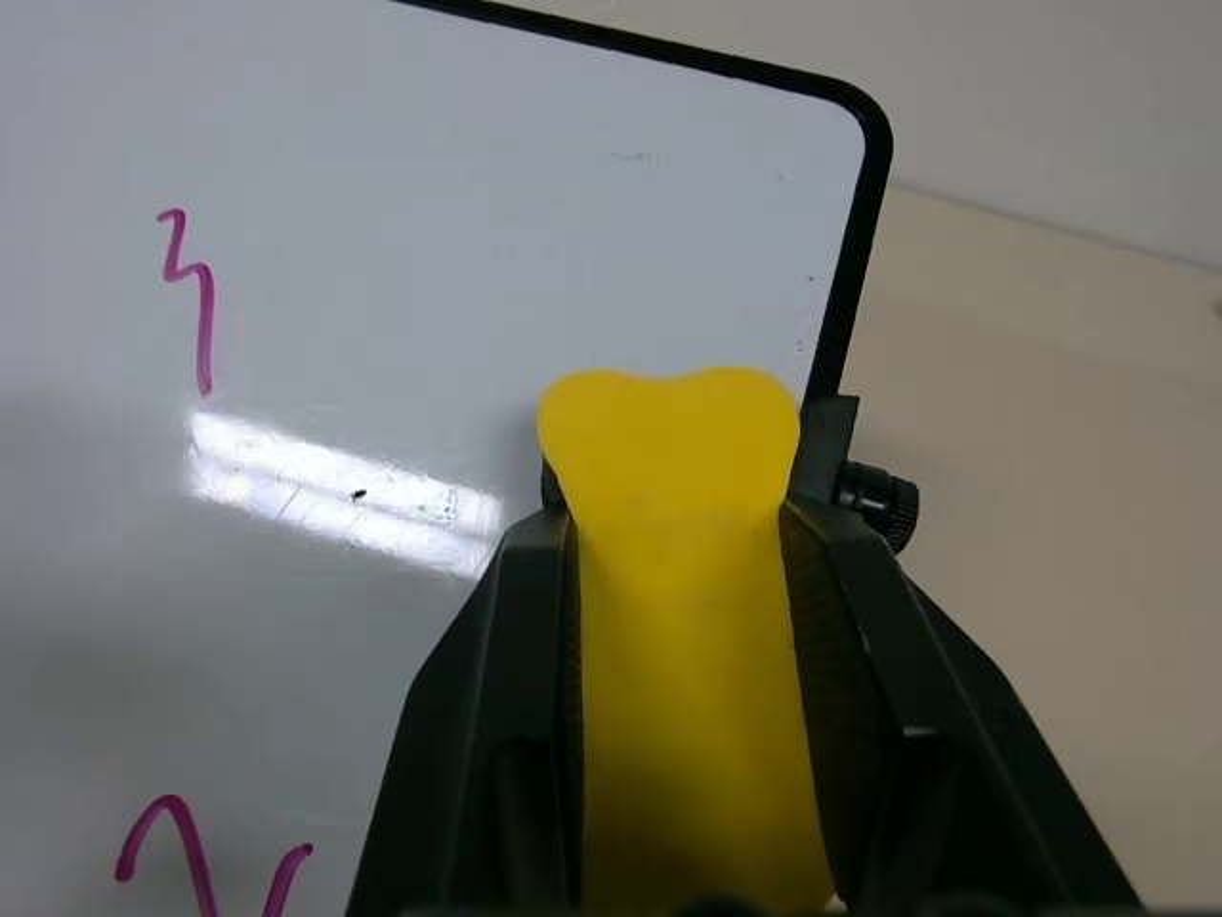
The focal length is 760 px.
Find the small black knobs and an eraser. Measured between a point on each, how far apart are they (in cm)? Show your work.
Small black knobs: pixel (879, 501), depth ~ 12.2 cm
Eraser: pixel (673, 575), depth ~ 9.4 cm
Gap across the image ~ 3.7 cm
Depth gap = 12.2 - 9.4 = 2.8 cm
Total distance = sqrt(gap across the image**2 + depth gap**2) = sqrt(3.7**2 + 2.8**2) = 4.6 cm
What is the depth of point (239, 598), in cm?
12.4
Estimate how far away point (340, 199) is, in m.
0.145
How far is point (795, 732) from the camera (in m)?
0.087
